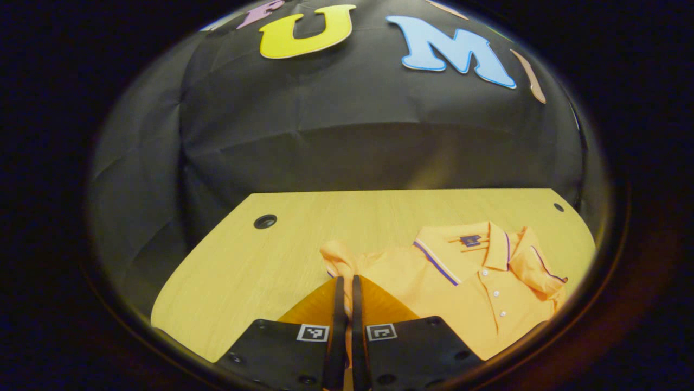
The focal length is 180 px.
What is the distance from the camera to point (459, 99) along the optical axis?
29.3 cm

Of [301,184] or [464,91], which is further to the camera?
[301,184]

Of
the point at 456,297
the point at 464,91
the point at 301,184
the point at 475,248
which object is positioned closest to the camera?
the point at 456,297

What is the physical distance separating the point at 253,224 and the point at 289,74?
1.493ft

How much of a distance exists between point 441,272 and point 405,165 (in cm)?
30.1

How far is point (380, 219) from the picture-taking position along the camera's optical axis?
32.3cm

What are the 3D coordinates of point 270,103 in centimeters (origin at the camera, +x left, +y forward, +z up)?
(22.0, 38.7, 31.2)

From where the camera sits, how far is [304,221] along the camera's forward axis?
13.13 inches

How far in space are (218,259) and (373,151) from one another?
1.402 ft

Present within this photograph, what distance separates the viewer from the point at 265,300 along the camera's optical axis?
0.557ft

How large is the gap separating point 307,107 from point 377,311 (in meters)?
0.474

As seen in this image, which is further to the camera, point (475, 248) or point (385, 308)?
point (475, 248)

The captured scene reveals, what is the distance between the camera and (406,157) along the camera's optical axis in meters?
0.397

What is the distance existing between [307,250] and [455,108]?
48.0cm

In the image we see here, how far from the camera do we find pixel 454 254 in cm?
20.6

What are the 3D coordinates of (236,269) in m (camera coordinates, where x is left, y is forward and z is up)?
(0.178, 0.216, -0.126)

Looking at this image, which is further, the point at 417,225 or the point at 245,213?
the point at 245,213

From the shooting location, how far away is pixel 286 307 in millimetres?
164

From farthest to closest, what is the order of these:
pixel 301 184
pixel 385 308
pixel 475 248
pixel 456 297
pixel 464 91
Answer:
1. pixel 301 184
2. pixel 464 91
3. pixel 475 248
4. pixel 456 297
5. pixel 385 308

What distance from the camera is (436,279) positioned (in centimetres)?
18.1

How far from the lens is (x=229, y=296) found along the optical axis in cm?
16.4

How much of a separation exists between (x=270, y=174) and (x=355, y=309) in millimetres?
501

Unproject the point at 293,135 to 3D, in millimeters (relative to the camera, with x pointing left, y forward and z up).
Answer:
(146, 421, 196)
